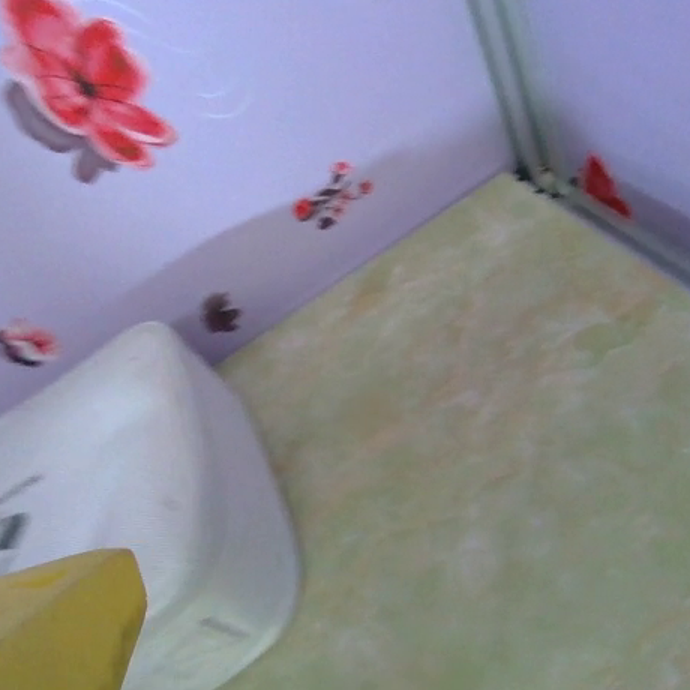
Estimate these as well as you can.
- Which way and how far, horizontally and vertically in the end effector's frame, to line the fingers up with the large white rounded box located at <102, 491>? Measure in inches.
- 6.8 inches left / 5.3 inches down
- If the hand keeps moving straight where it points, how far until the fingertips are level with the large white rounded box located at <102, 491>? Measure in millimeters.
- ~181 millimeters
